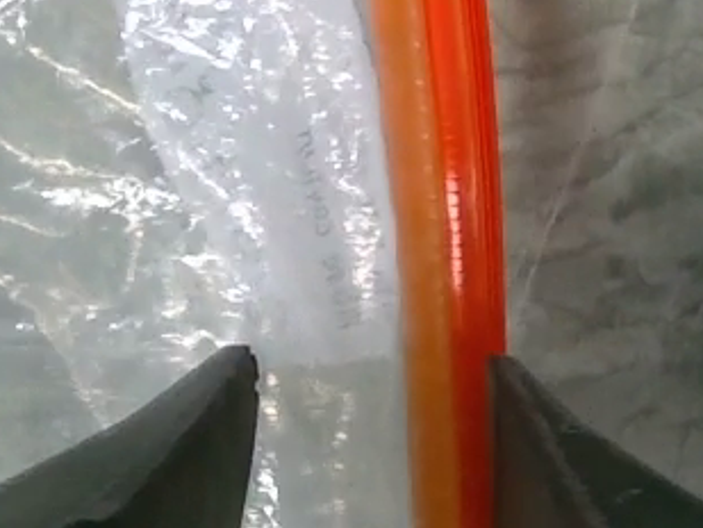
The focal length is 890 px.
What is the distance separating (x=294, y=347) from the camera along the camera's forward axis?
8.42 inches

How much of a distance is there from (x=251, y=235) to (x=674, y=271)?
0.095 metres

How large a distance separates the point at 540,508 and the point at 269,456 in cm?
13.9

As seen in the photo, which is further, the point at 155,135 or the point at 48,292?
the point at 48,292

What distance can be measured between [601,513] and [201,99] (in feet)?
0.481

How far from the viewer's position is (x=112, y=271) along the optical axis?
22.5cm

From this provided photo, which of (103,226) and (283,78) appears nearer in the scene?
(283,78)

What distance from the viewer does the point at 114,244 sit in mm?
222

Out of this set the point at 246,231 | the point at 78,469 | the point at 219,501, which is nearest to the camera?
the point at 78,469

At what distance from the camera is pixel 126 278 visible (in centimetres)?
22.4

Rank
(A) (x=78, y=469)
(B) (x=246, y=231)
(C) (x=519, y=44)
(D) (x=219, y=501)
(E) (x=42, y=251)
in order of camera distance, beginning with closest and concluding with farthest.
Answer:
(A) (x=78, y=469), (D) (x=219, y=501), (C) (x=519, y=44), (B) (x=246, y=231), (E) (x=42, y=251)

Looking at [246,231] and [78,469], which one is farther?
[246,231]

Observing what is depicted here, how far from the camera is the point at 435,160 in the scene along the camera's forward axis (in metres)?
0.170

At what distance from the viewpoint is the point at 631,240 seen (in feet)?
0.595

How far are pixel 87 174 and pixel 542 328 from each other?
11.4cm

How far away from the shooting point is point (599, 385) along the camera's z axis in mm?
193

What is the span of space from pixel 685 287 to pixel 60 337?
156 millimetres

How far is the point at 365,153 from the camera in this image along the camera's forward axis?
7.60 inches

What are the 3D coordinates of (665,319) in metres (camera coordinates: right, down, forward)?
(0.066, 0.012, 0.184)

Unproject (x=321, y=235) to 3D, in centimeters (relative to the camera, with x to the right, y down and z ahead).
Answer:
(-0.6, -0.6, 20.3)

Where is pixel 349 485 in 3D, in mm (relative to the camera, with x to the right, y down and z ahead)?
(0, 55, 221)

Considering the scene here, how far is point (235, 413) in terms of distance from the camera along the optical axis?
0.440 ft

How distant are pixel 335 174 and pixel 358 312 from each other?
0.107 feet
